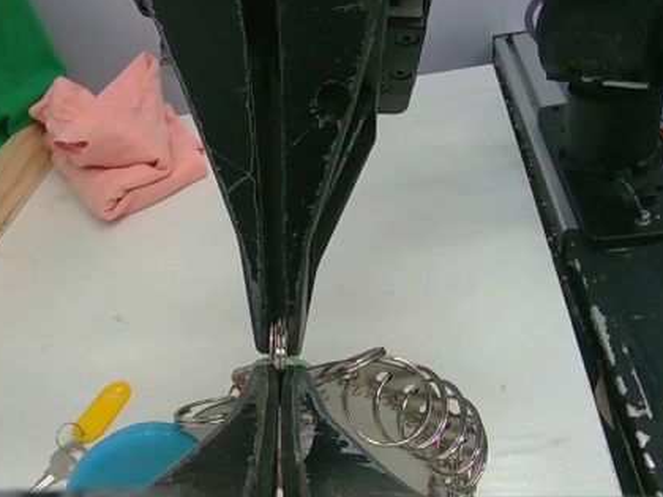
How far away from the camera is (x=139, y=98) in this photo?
65.2cm

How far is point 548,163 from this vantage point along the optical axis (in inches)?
19.56

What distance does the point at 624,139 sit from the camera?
0.43 m

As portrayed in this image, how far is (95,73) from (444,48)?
0.42 m

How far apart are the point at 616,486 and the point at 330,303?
0.20 metres

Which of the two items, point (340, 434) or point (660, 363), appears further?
point (660, 363)

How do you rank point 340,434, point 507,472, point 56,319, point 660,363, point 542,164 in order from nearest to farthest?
point 340,434, point 507,472, point 660,363, point 56,319, point 542,164

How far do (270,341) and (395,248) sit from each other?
0.955 ft

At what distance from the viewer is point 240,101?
13.4 cm

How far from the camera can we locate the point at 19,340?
1.460 feet

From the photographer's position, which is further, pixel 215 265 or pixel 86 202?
pixel 86 202

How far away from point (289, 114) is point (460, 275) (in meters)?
0.30

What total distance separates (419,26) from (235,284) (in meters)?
0.32

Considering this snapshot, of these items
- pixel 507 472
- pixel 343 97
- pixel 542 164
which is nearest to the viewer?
pixel 343 97

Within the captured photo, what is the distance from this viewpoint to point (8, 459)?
352mm

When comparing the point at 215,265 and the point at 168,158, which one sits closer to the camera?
the point at 215,265

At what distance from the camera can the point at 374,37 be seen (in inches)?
5.05

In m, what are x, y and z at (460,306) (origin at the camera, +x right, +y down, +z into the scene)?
(0.080, 0.037, 0.392)

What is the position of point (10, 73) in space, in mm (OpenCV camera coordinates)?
(-354, -194, 669)

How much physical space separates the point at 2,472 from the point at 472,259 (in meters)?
0.33

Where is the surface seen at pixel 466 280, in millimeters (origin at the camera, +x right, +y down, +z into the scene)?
(88, 21, 413)

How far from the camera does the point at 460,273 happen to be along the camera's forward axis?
418mm

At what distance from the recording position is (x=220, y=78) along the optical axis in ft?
0.43
